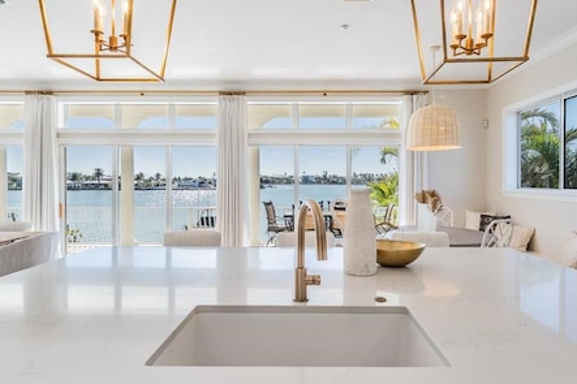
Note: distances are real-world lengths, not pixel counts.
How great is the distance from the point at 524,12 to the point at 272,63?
8.87 feet

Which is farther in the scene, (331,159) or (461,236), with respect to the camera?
(331,159)

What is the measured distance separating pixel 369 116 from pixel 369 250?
15.7 ft

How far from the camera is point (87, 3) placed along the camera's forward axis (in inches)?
127

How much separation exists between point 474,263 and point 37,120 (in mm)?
6143

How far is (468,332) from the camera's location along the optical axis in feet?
2.77

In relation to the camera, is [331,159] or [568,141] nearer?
[568,141]

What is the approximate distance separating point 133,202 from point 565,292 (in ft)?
19.3

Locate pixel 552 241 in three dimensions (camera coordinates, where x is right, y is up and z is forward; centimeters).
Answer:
(291, -54, 408)

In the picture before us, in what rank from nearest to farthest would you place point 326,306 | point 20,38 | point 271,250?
point 326,306, point 271,250, point 20,38

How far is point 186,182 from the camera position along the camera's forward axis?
19.6ft

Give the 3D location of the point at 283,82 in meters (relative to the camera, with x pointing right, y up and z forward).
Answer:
(-0.06, 1.59, 5.57)

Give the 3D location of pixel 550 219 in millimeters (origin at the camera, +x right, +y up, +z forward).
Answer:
(2931, -304, 4142)

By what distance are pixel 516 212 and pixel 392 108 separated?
2.32m

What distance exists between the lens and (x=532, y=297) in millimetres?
1090

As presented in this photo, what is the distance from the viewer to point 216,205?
563cm

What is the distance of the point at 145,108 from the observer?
6.04 meters

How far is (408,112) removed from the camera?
5.44m

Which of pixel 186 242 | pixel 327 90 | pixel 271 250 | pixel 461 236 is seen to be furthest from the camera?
pixel 327 90

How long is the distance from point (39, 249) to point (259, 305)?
10.2 ft

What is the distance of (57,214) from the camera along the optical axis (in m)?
5.75

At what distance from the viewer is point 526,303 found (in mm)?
1031
